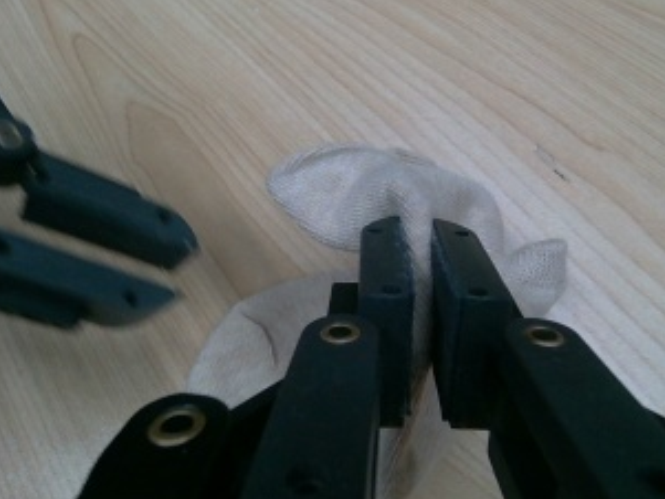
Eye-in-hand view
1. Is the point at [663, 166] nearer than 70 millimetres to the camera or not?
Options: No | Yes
No
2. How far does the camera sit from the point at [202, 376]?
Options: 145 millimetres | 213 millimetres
145 millimetres
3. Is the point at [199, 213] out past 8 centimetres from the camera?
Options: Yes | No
Yes
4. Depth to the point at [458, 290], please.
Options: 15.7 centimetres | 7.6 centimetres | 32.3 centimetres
7.6 centimetres
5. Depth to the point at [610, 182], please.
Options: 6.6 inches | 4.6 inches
6.6 inches
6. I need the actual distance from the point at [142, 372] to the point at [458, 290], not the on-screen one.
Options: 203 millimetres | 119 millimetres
119 millimetres
